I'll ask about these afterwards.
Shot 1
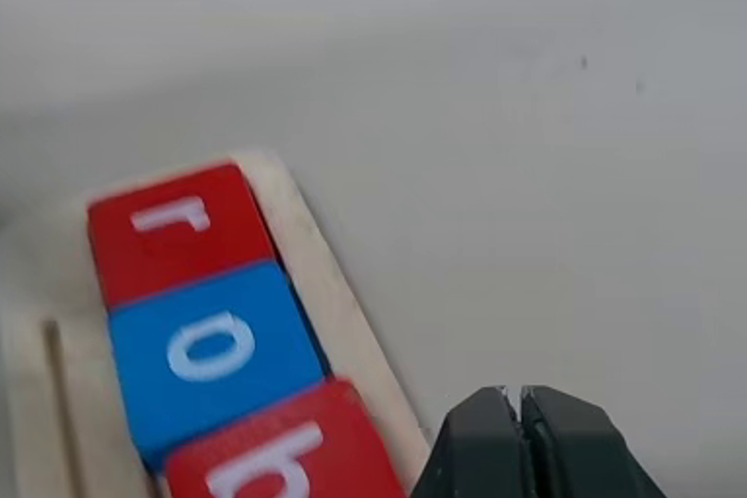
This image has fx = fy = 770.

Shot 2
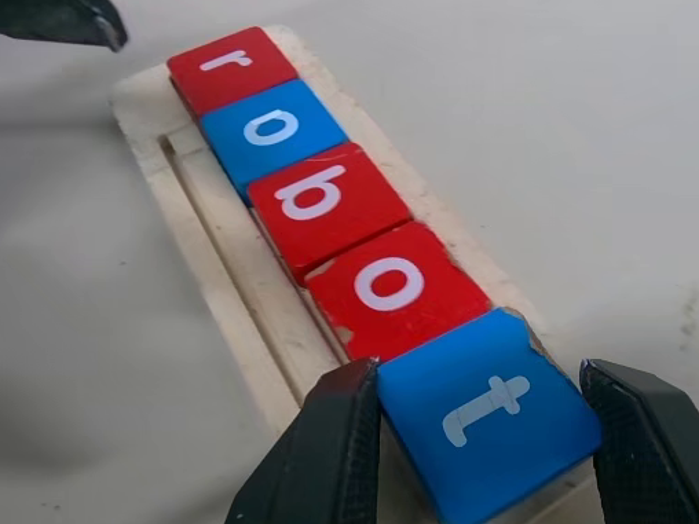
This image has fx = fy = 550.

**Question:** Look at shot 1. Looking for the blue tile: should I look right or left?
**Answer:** left

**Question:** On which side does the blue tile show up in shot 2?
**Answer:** right

